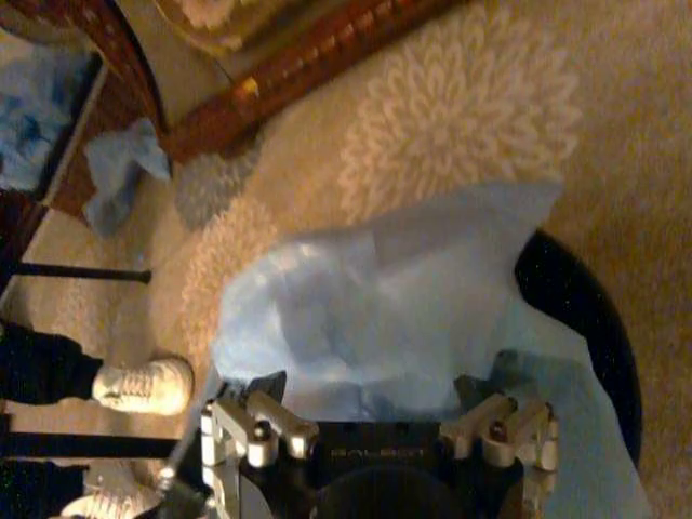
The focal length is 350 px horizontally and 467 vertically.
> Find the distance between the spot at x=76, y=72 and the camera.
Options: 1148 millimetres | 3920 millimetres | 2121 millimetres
1148 millimetres
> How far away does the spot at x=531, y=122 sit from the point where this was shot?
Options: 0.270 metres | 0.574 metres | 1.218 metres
0.574 metres
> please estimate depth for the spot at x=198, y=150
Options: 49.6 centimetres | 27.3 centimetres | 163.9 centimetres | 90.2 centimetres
90.2 centimetres
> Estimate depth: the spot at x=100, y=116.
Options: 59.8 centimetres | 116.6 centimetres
116.6 centimetres
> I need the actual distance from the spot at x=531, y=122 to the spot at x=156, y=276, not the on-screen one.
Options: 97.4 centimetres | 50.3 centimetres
97.4 centimetres
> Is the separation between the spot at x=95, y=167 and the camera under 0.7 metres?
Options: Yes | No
No
